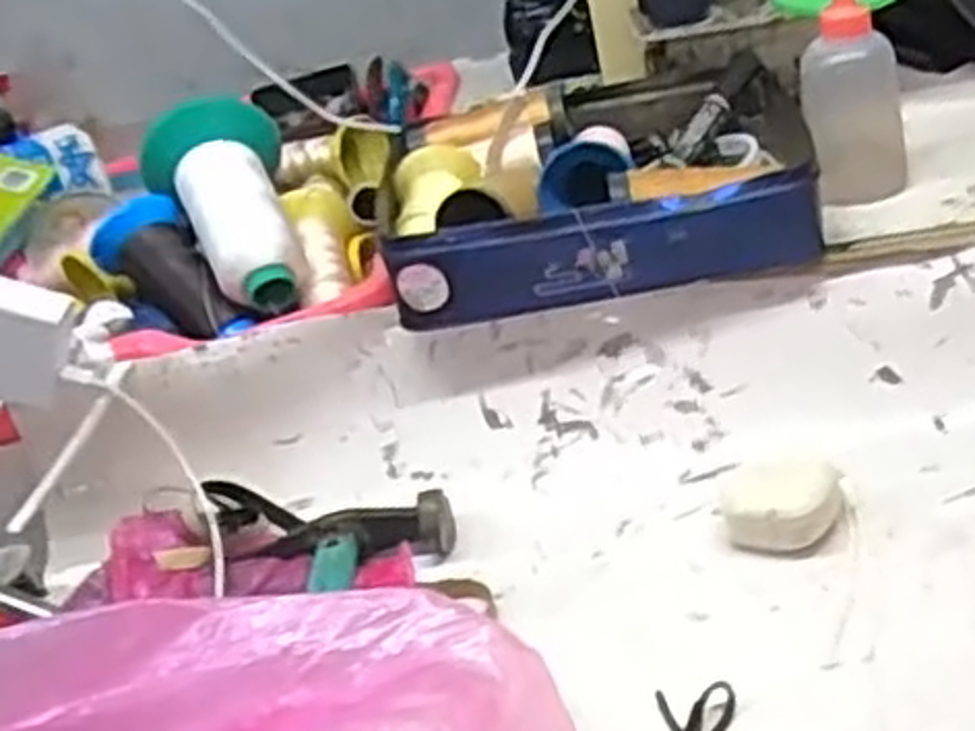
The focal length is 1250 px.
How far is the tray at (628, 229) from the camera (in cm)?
80.3
